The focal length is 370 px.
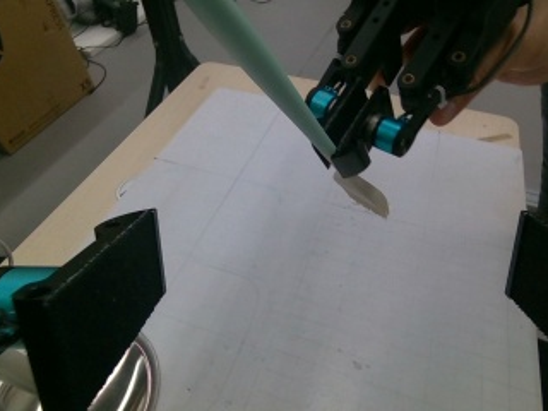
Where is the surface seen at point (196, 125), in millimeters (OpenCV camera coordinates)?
(-120, -124, 589)

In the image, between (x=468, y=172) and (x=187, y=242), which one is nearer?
(x=187, y=242)

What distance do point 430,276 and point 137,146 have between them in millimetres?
463

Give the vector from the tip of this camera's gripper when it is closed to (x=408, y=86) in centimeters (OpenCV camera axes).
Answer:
(4.1, -5.9, 4.4)

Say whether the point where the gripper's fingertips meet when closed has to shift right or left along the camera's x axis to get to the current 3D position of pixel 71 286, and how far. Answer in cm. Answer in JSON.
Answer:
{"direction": "left", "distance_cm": 5.2}

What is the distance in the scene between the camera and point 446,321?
1.201 ft

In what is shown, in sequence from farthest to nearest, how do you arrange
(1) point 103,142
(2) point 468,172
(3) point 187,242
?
(1) point 103,142
(2) point 468,172
(3) point 187,242

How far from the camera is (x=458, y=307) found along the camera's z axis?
37.5cm

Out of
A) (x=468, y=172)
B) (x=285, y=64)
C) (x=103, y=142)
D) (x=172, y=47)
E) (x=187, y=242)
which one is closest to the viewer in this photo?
(x=187, y=242)

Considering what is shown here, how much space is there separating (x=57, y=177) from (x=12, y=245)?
0.309 m

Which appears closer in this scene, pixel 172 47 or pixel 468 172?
pixel 468 172

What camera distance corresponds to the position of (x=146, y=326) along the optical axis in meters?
0.382

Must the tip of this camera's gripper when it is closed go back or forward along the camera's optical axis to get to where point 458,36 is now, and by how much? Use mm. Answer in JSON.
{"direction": "forward", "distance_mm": 45}

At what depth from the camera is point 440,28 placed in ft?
0.524

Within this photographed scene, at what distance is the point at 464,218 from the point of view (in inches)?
17.60

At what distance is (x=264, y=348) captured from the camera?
14.19 inches

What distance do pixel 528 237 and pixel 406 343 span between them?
31.1 cm

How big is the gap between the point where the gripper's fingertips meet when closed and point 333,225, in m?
0.344

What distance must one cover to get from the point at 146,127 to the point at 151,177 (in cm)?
14.2

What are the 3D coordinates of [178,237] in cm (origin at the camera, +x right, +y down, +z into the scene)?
(-11.3, 3.8, 45.3)

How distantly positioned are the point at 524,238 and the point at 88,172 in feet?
5.179

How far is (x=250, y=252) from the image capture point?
43.3 cm

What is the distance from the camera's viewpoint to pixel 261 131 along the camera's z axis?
0.574m

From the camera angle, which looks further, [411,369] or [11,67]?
[11,67]

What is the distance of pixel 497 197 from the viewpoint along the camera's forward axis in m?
0.465

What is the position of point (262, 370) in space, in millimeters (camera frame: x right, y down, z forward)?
(-10, 154, 347)

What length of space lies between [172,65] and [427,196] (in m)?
1.215
